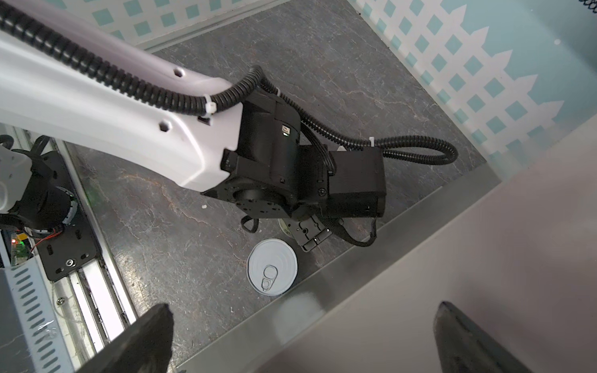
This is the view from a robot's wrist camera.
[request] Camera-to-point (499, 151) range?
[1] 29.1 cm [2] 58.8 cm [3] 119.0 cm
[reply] 2
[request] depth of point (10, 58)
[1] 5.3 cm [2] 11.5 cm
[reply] 2
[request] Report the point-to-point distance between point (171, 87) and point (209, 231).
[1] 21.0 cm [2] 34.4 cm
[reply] 2
